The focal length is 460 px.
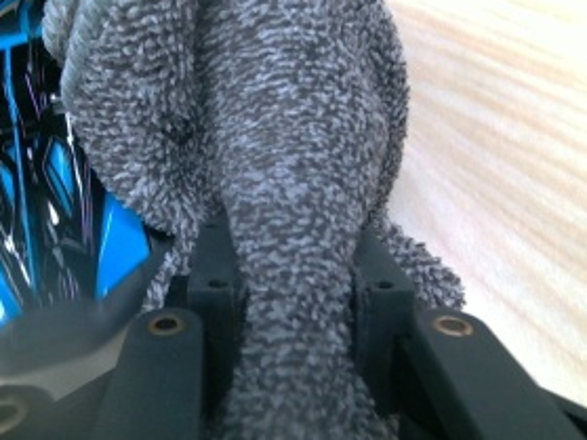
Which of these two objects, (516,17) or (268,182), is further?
(516,17)

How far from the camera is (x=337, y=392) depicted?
6.2cm

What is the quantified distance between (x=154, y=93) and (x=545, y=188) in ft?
0.371

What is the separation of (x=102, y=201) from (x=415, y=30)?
11.6 centimetres

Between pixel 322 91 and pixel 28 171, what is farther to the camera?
pixel 28 171

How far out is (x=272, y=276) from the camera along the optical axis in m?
0.067

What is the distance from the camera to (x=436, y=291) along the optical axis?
0.299 ft

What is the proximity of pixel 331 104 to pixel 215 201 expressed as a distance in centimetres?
2.7

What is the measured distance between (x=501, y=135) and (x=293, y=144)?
9.4cm

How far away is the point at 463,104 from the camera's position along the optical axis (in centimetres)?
14.8

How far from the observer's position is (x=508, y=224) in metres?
0.135

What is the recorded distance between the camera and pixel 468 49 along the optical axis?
0.508 ft

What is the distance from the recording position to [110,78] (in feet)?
0.255

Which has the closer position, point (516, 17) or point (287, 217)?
point (287, 217)

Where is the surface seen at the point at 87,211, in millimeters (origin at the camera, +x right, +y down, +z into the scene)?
(-52, -2, 110)

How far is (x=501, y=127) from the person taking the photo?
0.145 meters

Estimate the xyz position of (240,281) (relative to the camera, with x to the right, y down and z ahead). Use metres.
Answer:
(-0.008, 0.009, 0.068)

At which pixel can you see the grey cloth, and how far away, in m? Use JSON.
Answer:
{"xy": [259, 131], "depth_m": 0.075}
